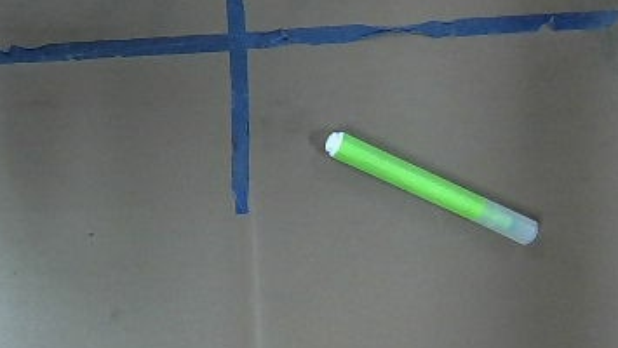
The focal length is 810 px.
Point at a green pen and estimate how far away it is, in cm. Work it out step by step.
Pixel: (345, 148)
Edge pixels: (328, 140), (534, 234)
Size in the image = √((534 - 328)² + (234 - 140)²) = 226 px
True size ≈ 13.3 cm
Depth = focal length · true size / size in the image = 810 · 13.3 / 226 = 47.7 cm
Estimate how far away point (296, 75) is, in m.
0.468
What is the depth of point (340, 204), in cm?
48.0
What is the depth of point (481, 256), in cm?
48.4
